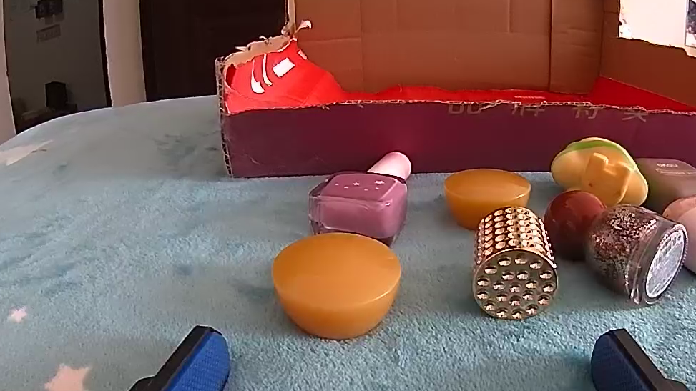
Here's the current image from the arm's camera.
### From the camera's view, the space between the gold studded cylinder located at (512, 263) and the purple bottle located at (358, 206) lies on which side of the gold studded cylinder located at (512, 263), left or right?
left

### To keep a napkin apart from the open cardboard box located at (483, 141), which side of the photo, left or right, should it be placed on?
left

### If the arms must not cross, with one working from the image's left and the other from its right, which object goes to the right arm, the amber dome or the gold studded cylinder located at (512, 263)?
the gold studded cylinder

